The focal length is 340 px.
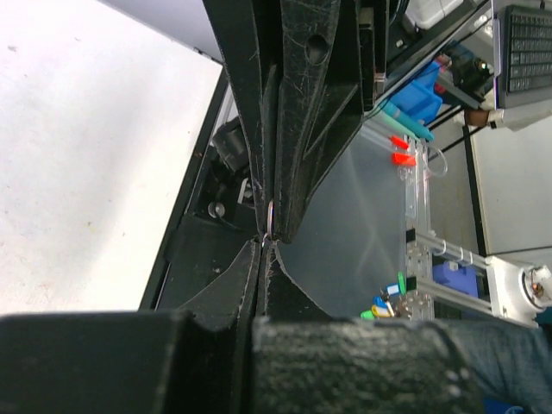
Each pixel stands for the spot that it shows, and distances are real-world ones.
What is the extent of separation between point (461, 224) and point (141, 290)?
7.463 ft

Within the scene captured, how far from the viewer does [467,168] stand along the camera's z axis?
252.3 cm

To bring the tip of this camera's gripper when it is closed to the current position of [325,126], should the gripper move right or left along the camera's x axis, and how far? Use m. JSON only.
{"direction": "right", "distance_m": 0.028}

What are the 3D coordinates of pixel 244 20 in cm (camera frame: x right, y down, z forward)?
(-1.1, -6.9, 12.2)

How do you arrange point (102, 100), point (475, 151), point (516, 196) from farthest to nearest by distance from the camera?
point (475, 151) → point (516, 196) → point (102, 100)

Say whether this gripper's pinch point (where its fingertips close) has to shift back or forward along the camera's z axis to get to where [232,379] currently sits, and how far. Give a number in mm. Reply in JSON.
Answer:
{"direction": "back", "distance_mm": 91}

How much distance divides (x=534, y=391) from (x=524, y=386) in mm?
20

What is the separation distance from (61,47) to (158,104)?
0.178 meters

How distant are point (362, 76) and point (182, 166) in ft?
1.612

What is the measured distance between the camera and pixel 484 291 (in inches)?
33.92

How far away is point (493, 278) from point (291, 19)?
939 millimetres

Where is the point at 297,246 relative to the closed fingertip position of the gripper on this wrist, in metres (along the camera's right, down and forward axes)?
(0.049, 0.051, 0.510)

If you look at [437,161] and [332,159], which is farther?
[437,161]

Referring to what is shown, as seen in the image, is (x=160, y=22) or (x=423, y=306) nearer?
(x=160, y=22)

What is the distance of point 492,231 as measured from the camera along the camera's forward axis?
2241mm

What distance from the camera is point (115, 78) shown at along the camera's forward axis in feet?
1.958

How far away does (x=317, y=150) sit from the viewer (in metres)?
0.164

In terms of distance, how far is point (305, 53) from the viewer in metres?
0.120

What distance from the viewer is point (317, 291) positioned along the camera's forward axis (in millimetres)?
648

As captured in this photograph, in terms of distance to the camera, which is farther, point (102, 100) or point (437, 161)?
point (437, 161)

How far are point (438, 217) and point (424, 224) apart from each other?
147.7cm

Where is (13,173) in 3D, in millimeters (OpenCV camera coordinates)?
(-370, -53, 475)

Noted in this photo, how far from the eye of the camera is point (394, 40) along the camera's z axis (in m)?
0.451

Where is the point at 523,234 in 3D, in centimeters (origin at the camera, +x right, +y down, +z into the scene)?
(152.5, 14.2, 204.6)

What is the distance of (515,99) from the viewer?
532 mm

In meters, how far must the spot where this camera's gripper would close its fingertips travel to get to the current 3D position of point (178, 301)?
0.420

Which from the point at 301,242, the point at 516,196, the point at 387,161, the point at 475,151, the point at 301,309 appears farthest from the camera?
the point at 475,151
